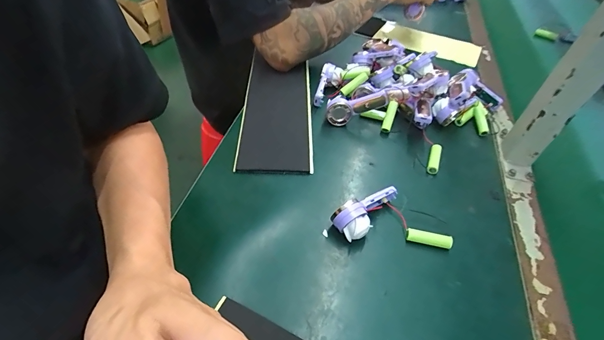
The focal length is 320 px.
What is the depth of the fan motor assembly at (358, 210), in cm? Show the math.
Endpoints: (344, 236), (394, 186)
True size ~ 8.4 cm
Apparent size = sqrt((394 - 344)**2 + (236 - 186)**2) = 71 px
Depth = focal length * true size / apparent size = 320 * 8.4 / 71 = 37.9 cm
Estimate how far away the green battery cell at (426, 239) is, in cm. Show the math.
Endpoints: (406, 234), (452, 243)
True size ~ 5.5 cm
Apparent size = sqrt((452 - 406)**2 + (243 - 234)**2) = 47 px
Depth = focal length * true size / apparent size = 320 * 5.5 / 47 = 37.4 cm
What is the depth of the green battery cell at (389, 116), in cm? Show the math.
Endpoints: (394, 100), (384, 132)
True size ~ 5.3 cm
Apparent size = sqrt((394 - 384)**2 + (132 - 100)**2) = 34 px
Depth = focal length * true size / apparent size = 320 * 5.3 / 34 = 49.9 cm
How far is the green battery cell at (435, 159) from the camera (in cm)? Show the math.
Endpoints: (437, 143), (431, 174)
True size ~ 4.5 cm
Apparent size = sqrt((437 - 431)**2 + (174 - 143)**2) = 32 px
Depth = focal length * true size / apparent size = 320 * 4.5 / 32 = 45.0 cm
